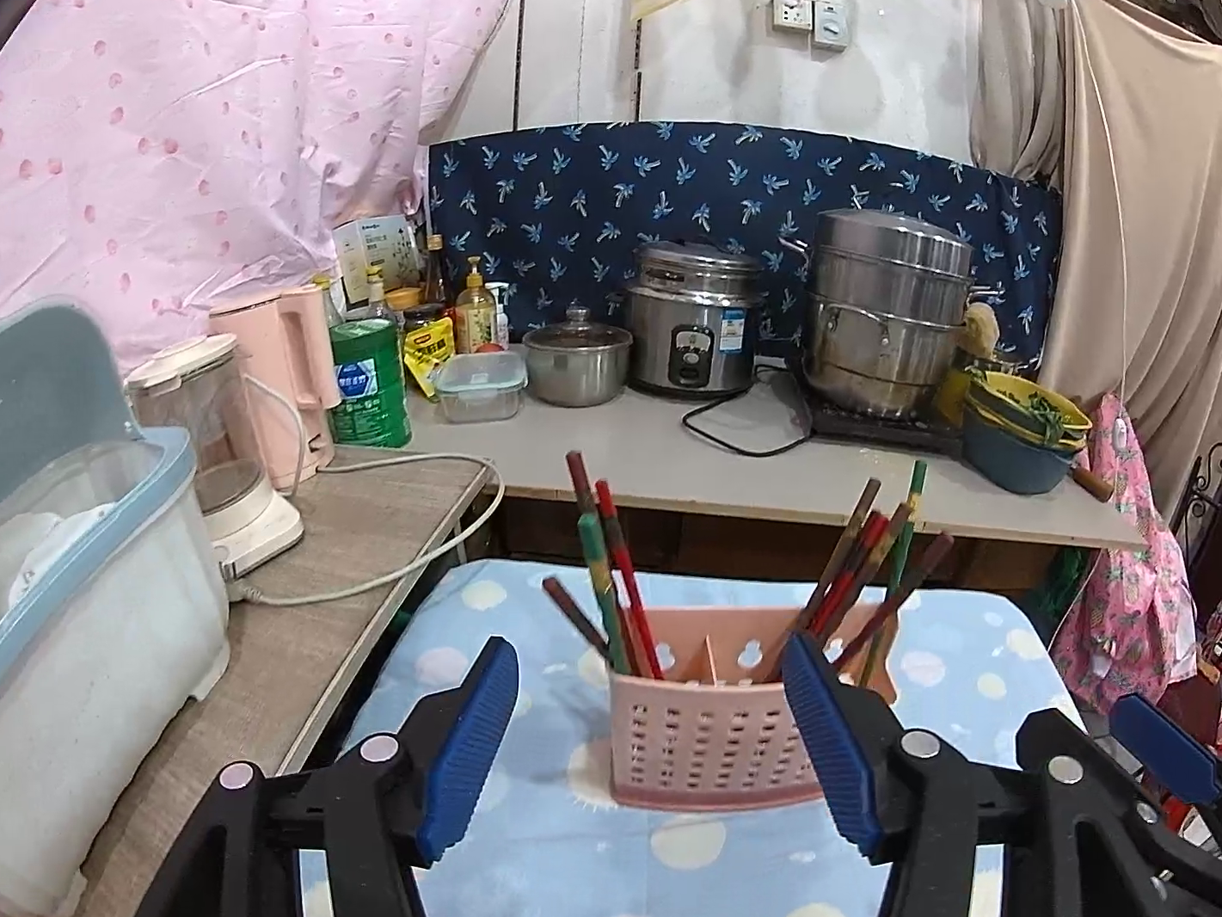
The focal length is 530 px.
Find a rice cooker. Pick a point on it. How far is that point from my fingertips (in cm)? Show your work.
Where the fingertips would meet: pixel (646, 640), depth ≈ 13.1 cm
Rice cooker: pixel (697, 324), depth ≈ 82.8 cm
Ahead = object depth - fingertip depth = 82.8 - 13.1 = 69.7 cm
Right of the fingertips ≈ 8.3 cm
Down from the fingertips ≈ -32.4 cm
Straight-line distance = sqrt(ahead^2 + right^2 + down^2) = sqrt(69.7^2 + 8.3^2 + (-32.4)^2) = 77.3 cm
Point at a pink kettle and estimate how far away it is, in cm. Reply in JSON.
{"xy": [285, 373], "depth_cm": 51.0}
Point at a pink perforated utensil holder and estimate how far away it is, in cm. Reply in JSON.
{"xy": [713, 737], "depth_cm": 28.8}
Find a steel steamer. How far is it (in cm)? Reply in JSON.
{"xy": [886, 315], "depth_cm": 69.5}
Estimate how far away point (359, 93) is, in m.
0.631
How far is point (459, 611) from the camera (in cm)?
50.2
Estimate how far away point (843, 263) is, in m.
0.708
